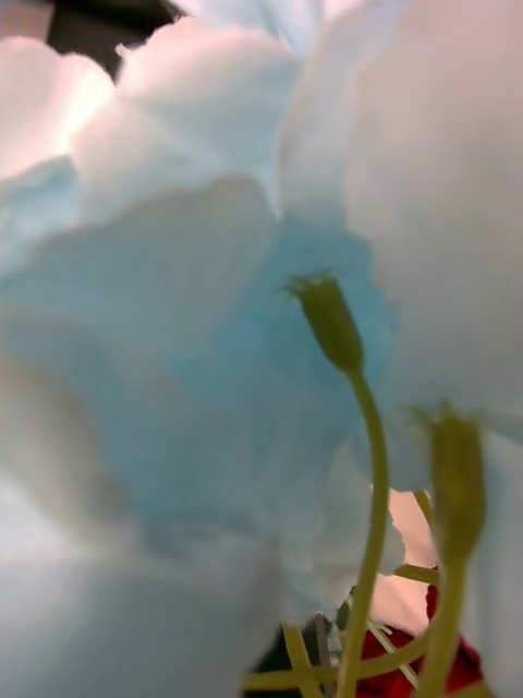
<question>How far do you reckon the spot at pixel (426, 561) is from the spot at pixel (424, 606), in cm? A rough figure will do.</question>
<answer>approx 4 cm</answer>
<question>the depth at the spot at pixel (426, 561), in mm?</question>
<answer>I'd estimate 308 mm.</answer>
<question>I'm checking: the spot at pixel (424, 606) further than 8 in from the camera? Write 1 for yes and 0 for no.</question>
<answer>1</answer>
